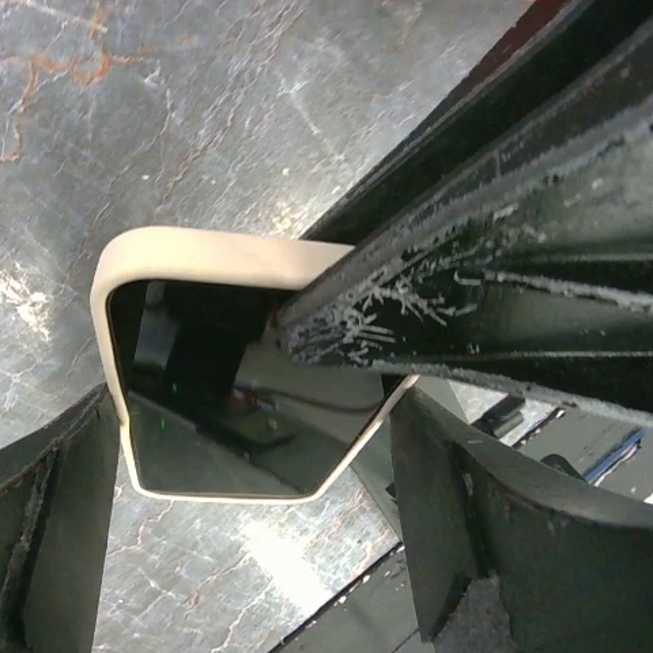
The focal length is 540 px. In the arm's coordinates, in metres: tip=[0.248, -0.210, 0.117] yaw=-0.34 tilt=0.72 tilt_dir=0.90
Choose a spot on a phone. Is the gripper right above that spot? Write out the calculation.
Phone: pixel (225, 421)
Going straight down, the gripper lands at: (261, 394)
Offset right in the picture ≈ -0.012 m
Offset up in the picture ≈ -0.001 m
Picture right, in the arm's axes = (cos(yaw), sin(yaw)) = (cos(-0.34), sin(-0.34)) = (0.943, -0.333)
Picture up, in the arm's axes = (-sin(yaw), cos(yaw)) = (0.333, 0.943)
Move = offset right * picture right + offset up * picture up = -0.012 * (0.943, -0.333) + (-0.001) * (0.333, 0.943) = (-0.012, 0.003) m
New position = tip + move = (0.248, -0.210) + (-0.012, 0.003) = (0.236, -0.207) m
Length of the move = sqrt((-0.012)^2 + 0.003^2) = 0.012 m
Lined up (within 0.02 m)? 0.012 < 0.02, so yes
